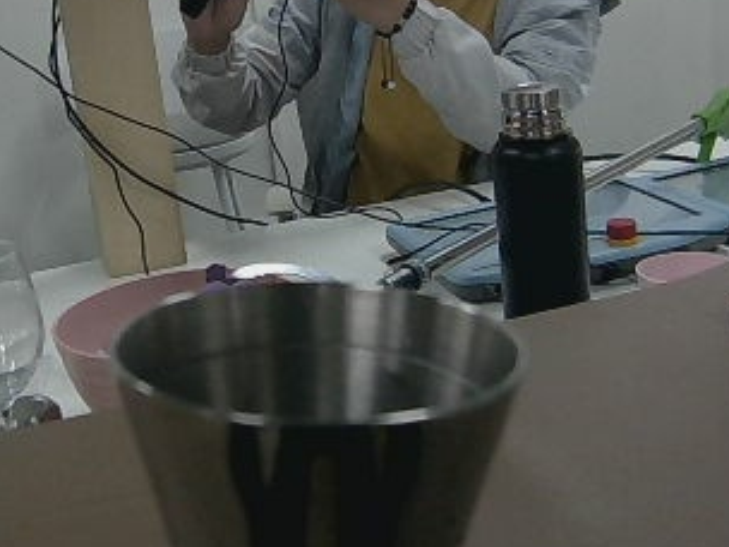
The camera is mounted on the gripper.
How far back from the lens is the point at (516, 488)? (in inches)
Approximately 22.1in.
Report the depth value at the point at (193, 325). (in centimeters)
It's roughly 19.9cm from the lens.
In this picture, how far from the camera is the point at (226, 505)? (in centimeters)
It's 17.0cm away.
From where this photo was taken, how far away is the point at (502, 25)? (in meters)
The depth is 1.559m.
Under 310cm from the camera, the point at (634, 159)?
yes
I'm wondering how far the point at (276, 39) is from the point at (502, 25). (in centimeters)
Estimated: 34.3cm.
